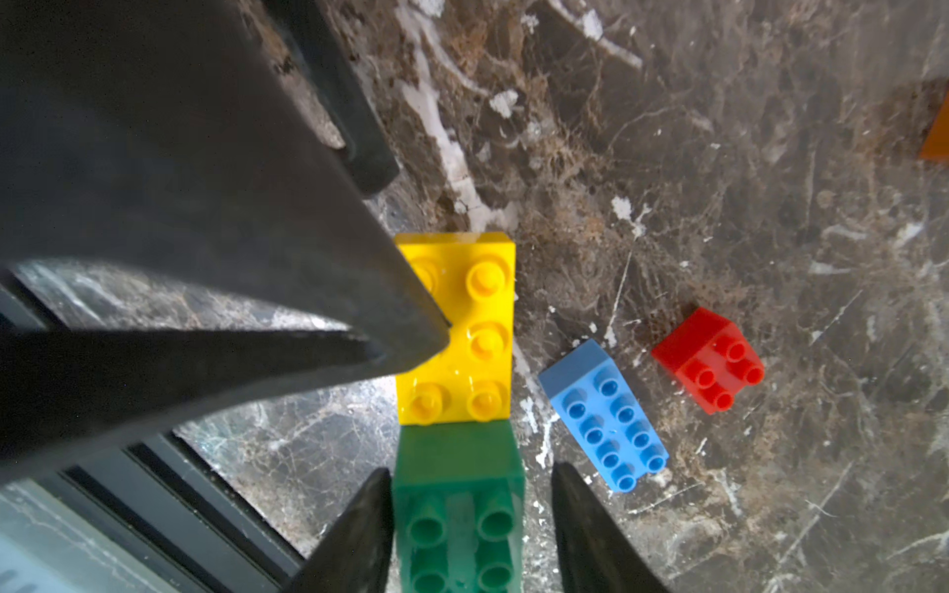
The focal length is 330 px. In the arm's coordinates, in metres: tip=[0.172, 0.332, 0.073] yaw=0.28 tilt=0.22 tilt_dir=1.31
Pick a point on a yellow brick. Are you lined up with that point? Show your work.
Yellow brick: pixel (462, 264)
Going straight down, the gripper lands at: (475, 485)
Gap right in the image ≈ -0.003 m
Gap up in the image ≈ 0.059 m
Image right, in the arm's axes = (cos(yaw), sin(yaw)) = (cos(0.28), sin(0.28)) = (0.961, 0.276)
Image up, in the arm's axes = (-sin(yaw), cos(yaw)) = (-0.276, 0.961)
Move = gap right * image right + gap up * image up = -0.003 * (0.961, 0.276) + 0.059 * (-0.276, 0.961) = (-0.019, 0.056) m
New position = tip + move = (0.172, 0.332) + (-0.019, 0.056) = (0.153, 0.388) m
Length of the move = sqrt((-0.019)^2 + 0.056^2) = 0.059 m
Lined up (within 0.02 m)? 0.059 >= 0.02, so no
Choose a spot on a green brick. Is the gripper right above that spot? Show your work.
Green brick: pixel (459, 468)
Going straight down, the gripper lands at: (475, 485)
Gap right in the image ≈ -0.005 m
Gap up in the image ≈ 0.014 m
Image right, in the arm's axes = (cos(yaw), sin(yaw)) = (cos(0.28), sin(0.28)) = (0.961, 0.276)
Image up, in the arm's axes = (-sin(yaw), cos(yaw)) = (-0.276, 0.961)
Move = gap right * image right + gap up * image up = -0.005 * (0.961, 0.276) + 0.014 * (-0.276, 0.961) = (-0.009, 0.012) m
New position = tip + move = (0.172, 0.332) + (-0.009, 0.012) = (0.163, 0.344) m
Length of the move = sqrt((-0.009)^2 + 0.012^2) = 0.015 m
Lined up (within 0.02 m)? 0.015 < 0.02, so yes
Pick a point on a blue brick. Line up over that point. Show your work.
Blue brick: pixel (591, 396)
Going straight down, the gripper lands at: (475, 485)
Gap right in the image ≈ 0.056 m
Gap up in the image ≈ -0.005 m, ignoring height (the point only appears above the landing spot because of the viewpoint)
Image right, in the arm's axes = (cos(yaw), sin(yaw)) = (cos(0.28), sin(0.28)) = (0.961, 0.276)
Image up, in the arm's axes = (-sin(yaw), cos(yaw)) = (-0.276, 0.961)
Move = gap right * image right + gap up * image up = 0.056 * (0.961, 0.276) + (-0.005) * (-0.276, 0.961) = (0.055, 0.011) m
New position = tip + move = (0.172, 0.332) + (0.055, 0.011) = (0.227, 0.343) m
Length of the move = sqrt(0.055^2 + 0.011^2) = 0.056 m
Lined up before the move (within 0.02 m)? 0.056 >= 0.02, so no
